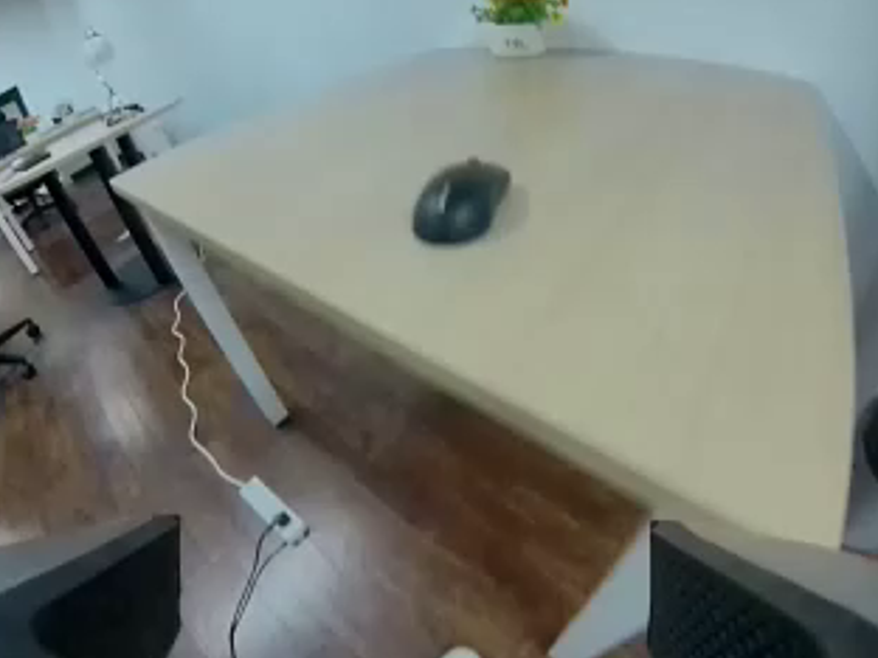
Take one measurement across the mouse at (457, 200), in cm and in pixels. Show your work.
Real size ≈ 5.0 cm
Opposite edges: (427, 186), (490, 217)
Apparent size = √((490 - 427)² + (217 - 186)²) = 70 px
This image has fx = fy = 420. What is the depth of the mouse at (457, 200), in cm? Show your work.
Depth = focal length · real size / apparent size = 420 · 5.0 / 70 = 30.0 cm
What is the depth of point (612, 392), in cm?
18.4
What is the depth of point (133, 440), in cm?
118.5
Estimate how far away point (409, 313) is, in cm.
25.0
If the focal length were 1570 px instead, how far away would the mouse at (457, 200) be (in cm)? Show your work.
Depth = focal length · real size / apparent size = 1570 · 5.0 / 70 = 112.1 cm
